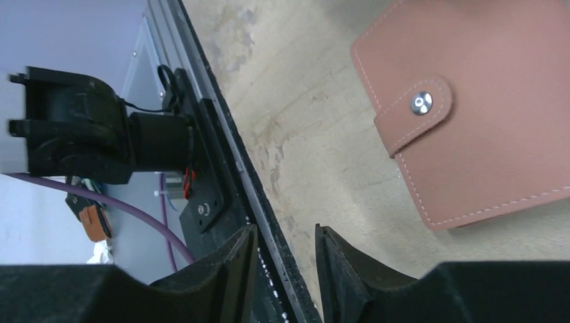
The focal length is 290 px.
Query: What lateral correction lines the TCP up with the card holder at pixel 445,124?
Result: Right 7.0 cm.
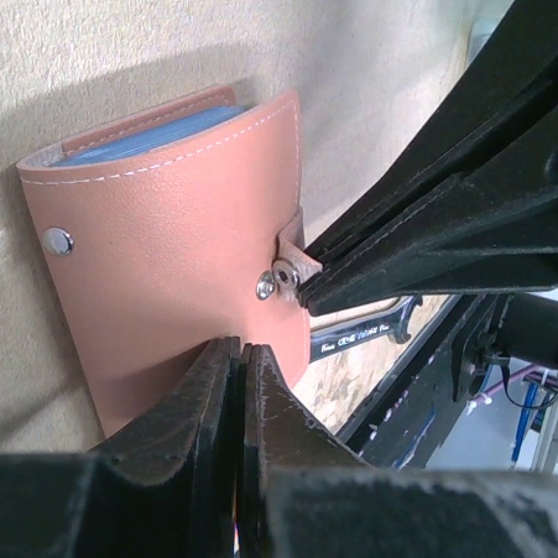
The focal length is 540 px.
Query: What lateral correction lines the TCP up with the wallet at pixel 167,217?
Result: Left 1.5 cm.
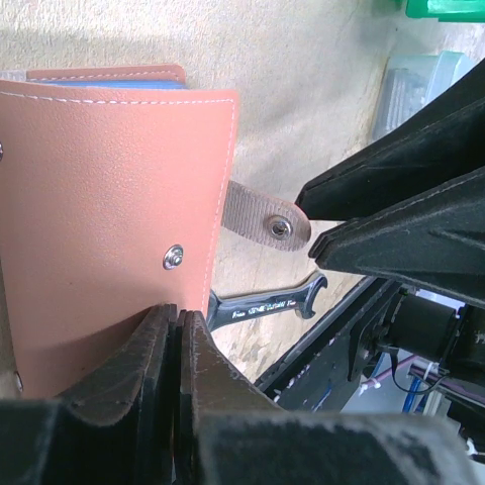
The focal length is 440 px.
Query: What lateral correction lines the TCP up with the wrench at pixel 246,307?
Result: Right 3.3 cm.
